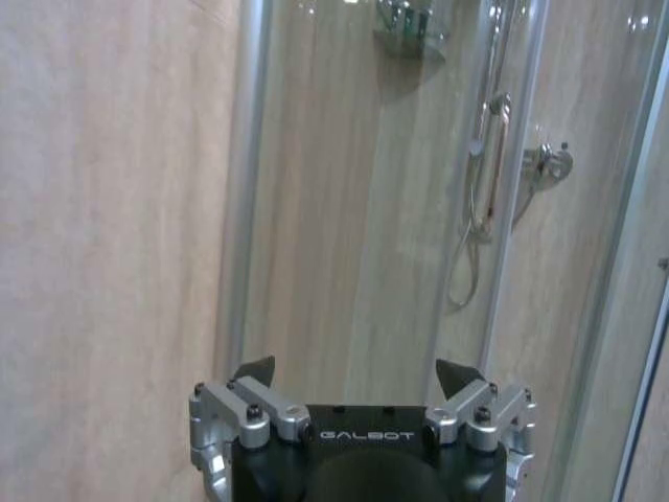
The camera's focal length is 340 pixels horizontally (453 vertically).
The estimated depth of the spot at pixel <554, 469> from the camera is 48.5 inches.
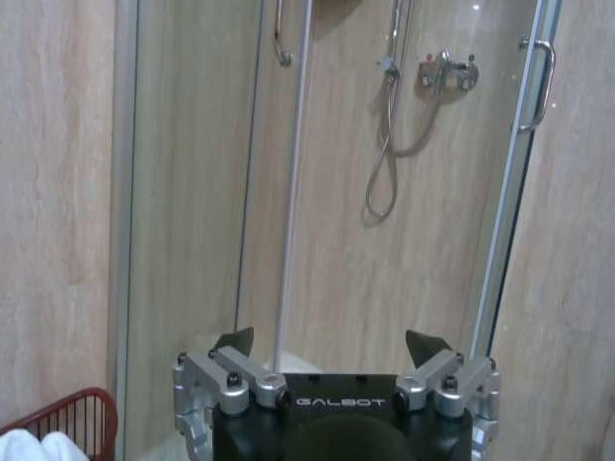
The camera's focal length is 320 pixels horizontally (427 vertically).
The estimated depth of the spot at pixel <323, 193> from the camera is 56.9 inches.
